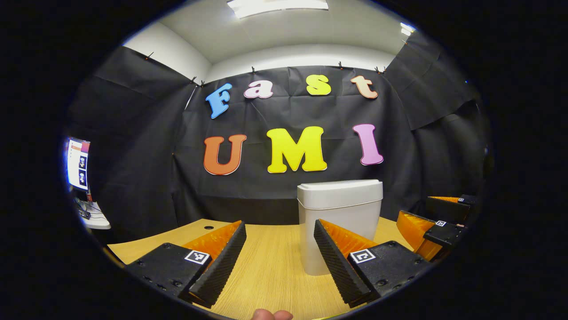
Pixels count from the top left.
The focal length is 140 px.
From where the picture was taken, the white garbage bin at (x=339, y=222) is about 24.6 centimeters away.
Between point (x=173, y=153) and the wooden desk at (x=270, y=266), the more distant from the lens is point (x=173, y=153).
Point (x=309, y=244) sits 25.6 centimeters from the camera.
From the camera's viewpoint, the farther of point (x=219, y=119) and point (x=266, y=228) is point (x=219, y=119).
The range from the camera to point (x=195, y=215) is 74.9 centimeters.
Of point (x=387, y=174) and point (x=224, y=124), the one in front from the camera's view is point (x=387, y=174).
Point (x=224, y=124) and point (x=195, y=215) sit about 72.5 centimeters from each other.
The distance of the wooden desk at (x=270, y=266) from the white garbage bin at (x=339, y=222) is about 27.0 centimeters.
